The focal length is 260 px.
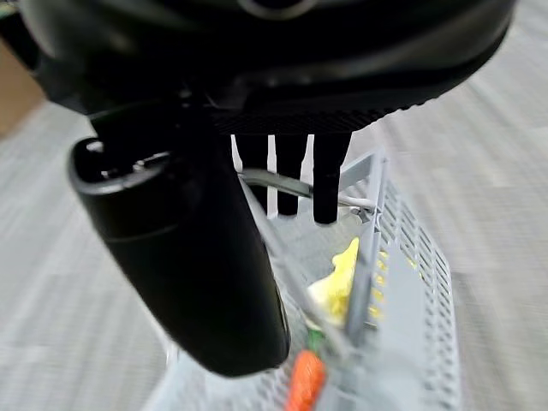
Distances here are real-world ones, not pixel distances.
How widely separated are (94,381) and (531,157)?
132.9cm

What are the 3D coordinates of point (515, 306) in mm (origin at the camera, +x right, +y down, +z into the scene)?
(497, 192, 526)

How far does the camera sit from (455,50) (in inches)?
1.99

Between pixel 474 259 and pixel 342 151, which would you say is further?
pixel 474 259

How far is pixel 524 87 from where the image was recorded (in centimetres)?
91.9

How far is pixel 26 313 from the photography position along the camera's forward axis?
0.83m

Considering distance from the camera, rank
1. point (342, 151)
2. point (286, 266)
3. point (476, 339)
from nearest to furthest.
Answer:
point (342, 151), point (286, 266), point (476, 339)

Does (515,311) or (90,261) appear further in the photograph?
(90,261)

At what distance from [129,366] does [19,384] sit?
1.136 ft

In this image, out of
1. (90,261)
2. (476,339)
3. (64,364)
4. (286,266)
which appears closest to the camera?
(286,266)

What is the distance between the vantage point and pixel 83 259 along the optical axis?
92.3 cm

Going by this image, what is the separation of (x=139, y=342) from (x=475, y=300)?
81.1 cm

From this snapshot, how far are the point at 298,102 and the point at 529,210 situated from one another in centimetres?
86.2

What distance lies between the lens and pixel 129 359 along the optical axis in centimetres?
65.9

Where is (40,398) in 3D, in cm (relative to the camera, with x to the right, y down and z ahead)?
(-59.9, 47.9, 64.8)

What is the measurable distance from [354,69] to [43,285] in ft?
3.95

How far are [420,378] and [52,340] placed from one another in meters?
0.96

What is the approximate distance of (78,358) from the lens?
2.279 ft

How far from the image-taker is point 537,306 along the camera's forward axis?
51.6cm

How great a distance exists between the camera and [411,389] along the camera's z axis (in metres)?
0.21

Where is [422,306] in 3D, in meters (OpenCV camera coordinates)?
(0.139, 0.087, 0.240)

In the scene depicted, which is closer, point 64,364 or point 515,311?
point 515,311

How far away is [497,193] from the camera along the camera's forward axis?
69.3 cm
